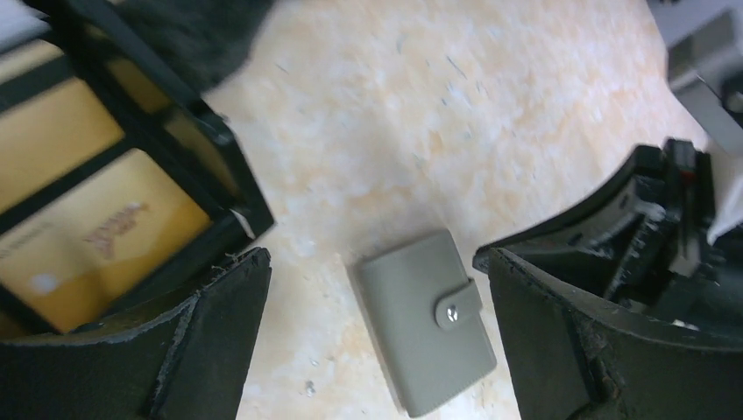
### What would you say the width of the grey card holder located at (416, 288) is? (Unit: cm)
7.9

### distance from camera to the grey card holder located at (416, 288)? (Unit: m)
0.252

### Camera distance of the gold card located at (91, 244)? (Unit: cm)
19.0

